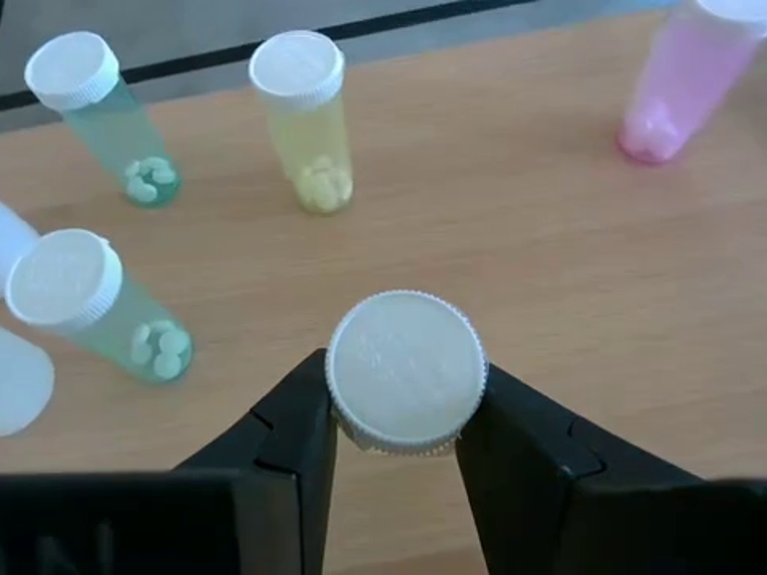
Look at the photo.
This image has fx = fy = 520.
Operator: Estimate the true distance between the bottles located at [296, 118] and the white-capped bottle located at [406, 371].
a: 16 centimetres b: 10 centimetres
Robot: b
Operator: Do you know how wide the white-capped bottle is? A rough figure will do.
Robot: 3 centimetres.
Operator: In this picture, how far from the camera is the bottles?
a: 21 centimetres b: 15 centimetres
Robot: b
